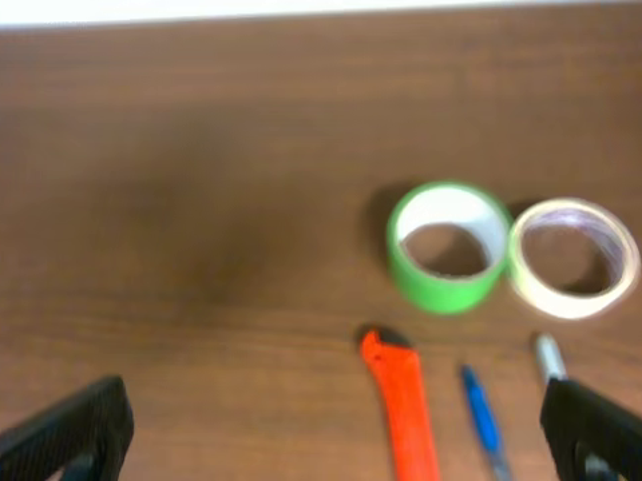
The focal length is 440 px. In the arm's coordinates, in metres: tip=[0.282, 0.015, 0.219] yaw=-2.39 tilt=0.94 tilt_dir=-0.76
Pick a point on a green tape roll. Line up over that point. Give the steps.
Green tape roll: at (446, 202)
Going straight down, the gripper lands at: (366, 456)
Offset right in the picture: about 0.069 m
Offset up in the picture: about 0.183 m
Picture right, in the arm's axes = (cos(yaw), sin(yaw)) = (cos(-2.39), sin(-2.39)) = (-0.731, -0.683)
Picture up, in the arm's axes = (-sin(yaw), cos(yaw)) = (0.683, -0.731)
Move = offset right * picture right + offset up * picture up = 0.069 * (-0.731, -0.683) + 0.183 * (0.683, -0.731) = (0.075, -0.181) m
Target = tip + move = (0.282, 0.015) + (0.075, -0.181) = (0.357, -0.166) m
Distance to move = sqrt(0.075^2 + (-0.181)^2) = 0.196 m
Already lined up (within 0.02 m)? 0.196 >= 0.02, so no
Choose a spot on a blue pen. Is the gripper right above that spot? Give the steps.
Blue pen: at (482, 413)
Going straight down, the gripper lands at: (366, 456)
Offset right in the picture: about 0.080 m
Offset up in the picture: about 0.027 m
Picture right, in the arm's axes = (cos(yaw), sin(yaw)) = (cos(-2.39), sin(-2.39)) = (-0.731, -0.683)
Picture up, in the arm's axes = (-sin(yaw), cos(yaw)) = (0.683, -0.731)
Move = offset right * picture right + offset up * picture up = 0.080 * (-0.731, -0.683) + 0.027 * (0.683, -0.731) = (-0.040, -0.074) m
Target = tip + move = (0.282, 0.015) + (-0.040, -0.074) = (0.242, -0.059) m
Distance to move = sqrt((-0.040)^2 + (-0.074)^2) = 0.084 m
Lined up (within 0.02 m)? 0.084 >= 0.02, so no
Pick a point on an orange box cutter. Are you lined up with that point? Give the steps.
Orange box cutter: at (389, 354)
Going straight down, the gripper lands at: (366, 456)
Offset right in the picture: about 0.018 m
Offset up in the picture: about 0.066 m
Picture right, in the arm's axes = (cos(yaw), sin(yaw)) = (cos(-2.39), sin(-2.39)) = (-0.731, -0.683)
Picture up, in the arm's axes = (-sin(yaw), cos(yaw)) = (0.683, -0.731)
Move = offset right * picture right + offset up * picture up = 0.018 * (-0.731, -0.683) + 0.066 * (0.683, -0.731) = (0.032, -0.061) m
Target = tip + move = (0.282, 0.015) + (0.032, -0.061) = (0.314, -0.046) m
Distance to move = sqrt(0.032^2 + (-0.061)^2) = 0.069 m
Lined up (within 0.02 m)? 0.069 >= 0.02, so no
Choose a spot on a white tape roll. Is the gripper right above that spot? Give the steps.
White tape roll: at (559, 213)
Going straight down, the gripper lands at: (366, 456)
Offset right in the picture: about 0.162 m
Offset up in the picture: about 0.180 m
Picture right, in the arm's axes = (cos(yaw), sin(yaw)) = (cos(-2.39), sin(-2.39)) = (-0.731, -0.683)
Picture up, in the arm's axes = (-sin(yaw), cos(yaw)) = (0.683, -0.731)
Move = offset right * picture right + offset up * picture up = 0.162 * (-0.731, -0.683) + 0.180 * (0.683, -0.731) = (0.005, -0.242) m
Target = tip + move = (0.282, 0.015) + (0.005, -0.242) = (0.287, -0.227) m
Distance to move = sqrt(0.005^2 + (-0.242)^2) = 0.242 m
Lined up (within 0.02 m)? 0.242 >= 0.02, so no
